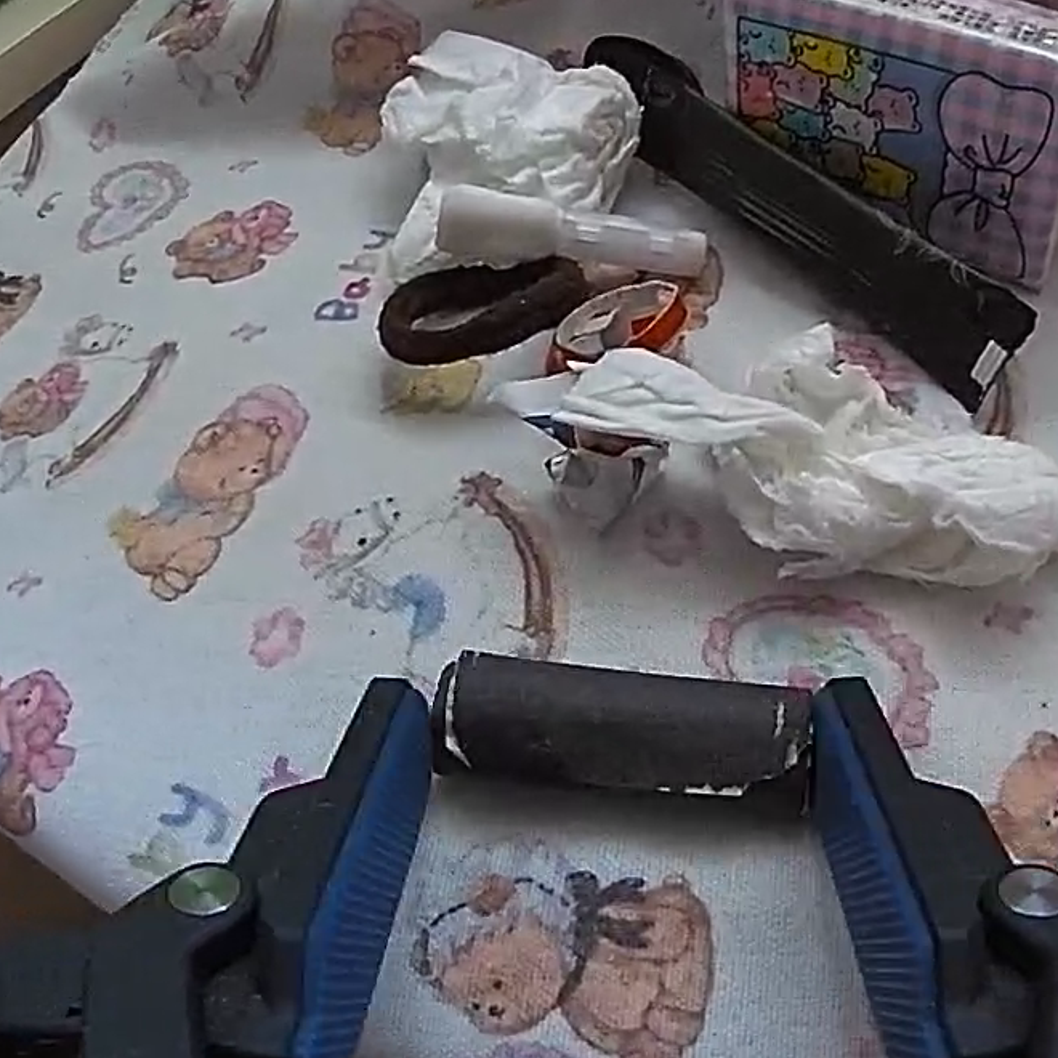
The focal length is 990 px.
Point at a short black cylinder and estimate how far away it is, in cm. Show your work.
Position in the image: (622, 725)
Endpoints: (613, 793), (626, 672)
Apparent size = sqrt((626 - 613)^2 + (793 - 672)^2) = 122 px
Actual size ≈ 1.6 cm
Depth = focal length * actual size / apparent size = 990 * 1.6 / 122 = 13.0 cm
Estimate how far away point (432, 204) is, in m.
0.20
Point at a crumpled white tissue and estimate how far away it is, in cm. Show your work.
Position in the image: (879, 476)
Endpoints: (636, 349), (1028, 580)
Apparent size = sqrt((1028 - 636)^2 + (580 - 349)^2) = 455 px
Actual size ≈ 6.8 cm
Depth = focal length * actual size / apparent size = 990 * 6.8 / 455 = 14.8 cm
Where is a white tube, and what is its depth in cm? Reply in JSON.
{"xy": [542, 228], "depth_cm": 18.8}
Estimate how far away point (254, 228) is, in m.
0.22
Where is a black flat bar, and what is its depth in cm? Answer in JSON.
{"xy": [831, 212], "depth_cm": 17.8}
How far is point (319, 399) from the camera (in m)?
0.18
